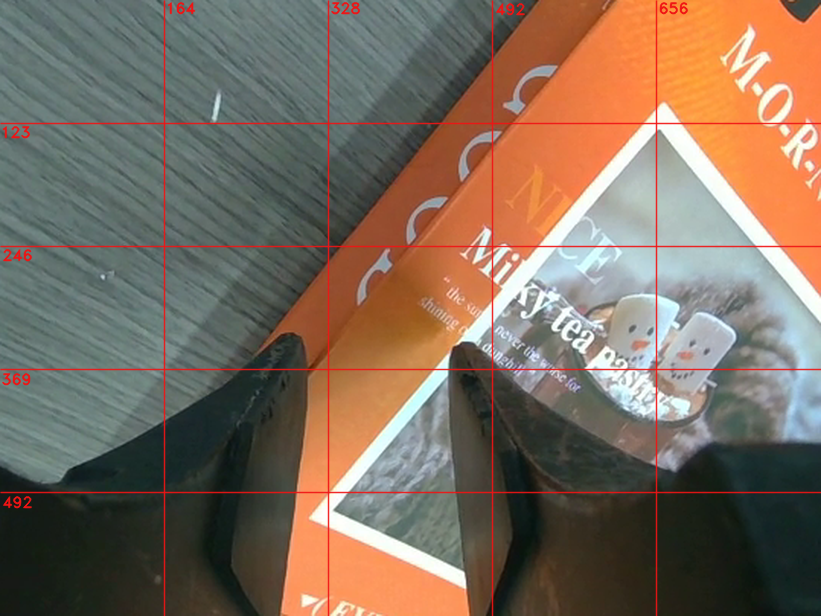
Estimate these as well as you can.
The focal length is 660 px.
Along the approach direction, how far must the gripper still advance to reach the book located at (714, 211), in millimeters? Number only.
41
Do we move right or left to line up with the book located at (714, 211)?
right
